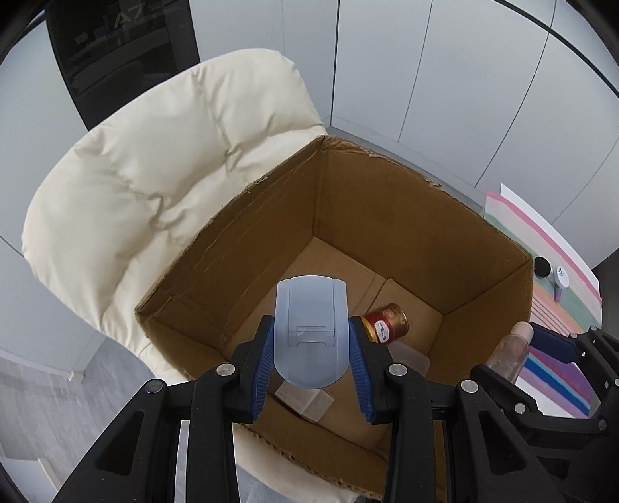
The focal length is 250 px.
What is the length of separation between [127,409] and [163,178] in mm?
316

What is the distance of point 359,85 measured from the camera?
1.037 metres

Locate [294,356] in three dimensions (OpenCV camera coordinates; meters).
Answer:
(-0.007, 0.051, 0.111)

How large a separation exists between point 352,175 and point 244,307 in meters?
0.243

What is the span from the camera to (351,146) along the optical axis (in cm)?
26.0

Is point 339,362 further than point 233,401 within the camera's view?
Yes

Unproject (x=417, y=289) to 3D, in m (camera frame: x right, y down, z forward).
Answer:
(0.180, 0.062, 0.379)

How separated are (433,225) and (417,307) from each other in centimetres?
17.4

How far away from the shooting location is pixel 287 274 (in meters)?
0.410

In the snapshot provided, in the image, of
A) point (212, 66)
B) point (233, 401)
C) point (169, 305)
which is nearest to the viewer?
point (233, 401)

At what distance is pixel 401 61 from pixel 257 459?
1.327 meters

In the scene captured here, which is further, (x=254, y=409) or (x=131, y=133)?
(x=131, y=133)

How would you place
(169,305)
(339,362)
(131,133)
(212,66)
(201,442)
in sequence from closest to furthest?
1. (201,442)
2. (339,362)
3. (169,305)
4. (131,133)
5. (212,66)

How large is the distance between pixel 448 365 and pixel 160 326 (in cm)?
34.2

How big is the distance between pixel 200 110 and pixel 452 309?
505 mm

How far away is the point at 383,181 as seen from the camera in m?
0.271

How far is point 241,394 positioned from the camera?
65 mm

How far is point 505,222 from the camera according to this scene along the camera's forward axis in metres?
0.443

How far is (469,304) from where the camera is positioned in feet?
1.018

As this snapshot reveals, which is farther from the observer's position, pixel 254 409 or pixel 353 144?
pixel 353 144

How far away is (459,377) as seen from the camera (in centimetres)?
22.4

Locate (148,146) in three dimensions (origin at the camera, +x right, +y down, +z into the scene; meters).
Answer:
(-0.212, -0.141, 0.250)

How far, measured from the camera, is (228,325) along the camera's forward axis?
0.338 metres
